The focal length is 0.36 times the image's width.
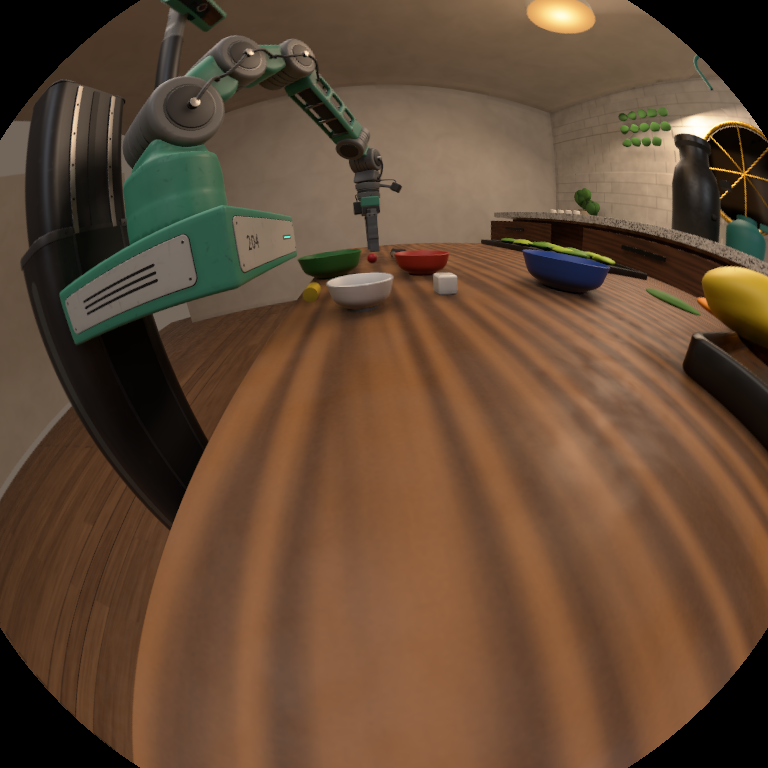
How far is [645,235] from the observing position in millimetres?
998

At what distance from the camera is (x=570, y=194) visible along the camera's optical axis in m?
2.80

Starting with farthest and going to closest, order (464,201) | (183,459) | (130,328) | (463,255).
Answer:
(464,201)
(463,255)
(183,459)
(130,328)

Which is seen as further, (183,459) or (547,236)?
(547,236)

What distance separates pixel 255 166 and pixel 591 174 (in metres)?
4.65

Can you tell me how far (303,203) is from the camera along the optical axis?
302.3cm

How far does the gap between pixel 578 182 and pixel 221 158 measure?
513.9 cm

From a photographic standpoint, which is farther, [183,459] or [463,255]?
[463,255]

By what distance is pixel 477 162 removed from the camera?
9.413ft

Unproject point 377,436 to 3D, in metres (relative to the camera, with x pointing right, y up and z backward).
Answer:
(-0.003, -0.028, -0.144)

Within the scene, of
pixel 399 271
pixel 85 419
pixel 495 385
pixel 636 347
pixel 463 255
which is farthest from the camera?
pixel 463 255

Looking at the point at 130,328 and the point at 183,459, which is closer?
the point at 130,328

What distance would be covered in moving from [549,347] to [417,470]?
0.18 metres

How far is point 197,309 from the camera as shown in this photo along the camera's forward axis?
3.55 metres

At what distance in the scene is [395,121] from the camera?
2490 mm

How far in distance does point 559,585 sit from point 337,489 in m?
0.10

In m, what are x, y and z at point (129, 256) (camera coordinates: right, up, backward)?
(-0.254, 0.127, -0.168)

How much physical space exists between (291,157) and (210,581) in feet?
13.73

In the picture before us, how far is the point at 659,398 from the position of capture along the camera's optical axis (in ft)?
0.46

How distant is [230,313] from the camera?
3677 millimetres

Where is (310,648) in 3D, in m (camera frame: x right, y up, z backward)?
(-0.024, -0.085, -0.056)

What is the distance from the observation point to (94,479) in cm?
94.2

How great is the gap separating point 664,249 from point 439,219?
306.1 centimetres
